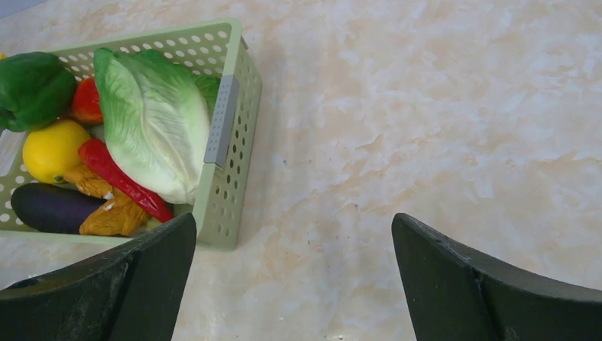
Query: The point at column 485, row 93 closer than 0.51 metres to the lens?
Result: Yes.
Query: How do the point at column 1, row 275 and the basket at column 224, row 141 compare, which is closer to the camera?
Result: The basket at column 224, row 141 is nearer the lens.
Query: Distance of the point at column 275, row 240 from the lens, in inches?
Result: 11.9 inches.
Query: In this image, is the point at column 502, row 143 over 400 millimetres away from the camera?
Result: No.
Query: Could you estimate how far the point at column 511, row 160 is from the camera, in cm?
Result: 26.9 centimetres, roughly.
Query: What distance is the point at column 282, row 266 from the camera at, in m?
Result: 0.291 metres or so.
